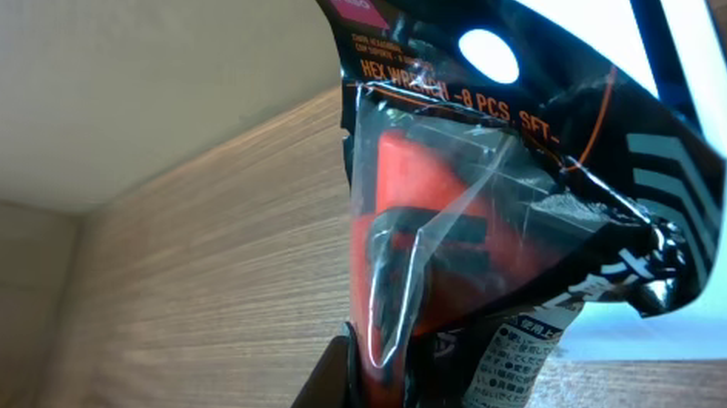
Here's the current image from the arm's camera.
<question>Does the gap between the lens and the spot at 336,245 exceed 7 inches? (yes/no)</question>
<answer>yes</answer>
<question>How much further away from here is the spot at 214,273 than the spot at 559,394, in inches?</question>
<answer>It's 8.8 inches deeper.</answer>
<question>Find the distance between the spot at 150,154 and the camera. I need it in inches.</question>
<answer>The depth is 20.3 inches.</answer>
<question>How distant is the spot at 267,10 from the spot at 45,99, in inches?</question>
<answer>Around 9.8 inches, point to point.</answer>
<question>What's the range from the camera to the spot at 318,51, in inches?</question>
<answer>Close to 12.6 inches.</answer>
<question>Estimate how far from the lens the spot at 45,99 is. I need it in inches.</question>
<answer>Roughly 16.5 inches from the viewpoint.</answer>
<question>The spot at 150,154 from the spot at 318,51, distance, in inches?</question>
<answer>That's roughly 10.8 inches.</answer>
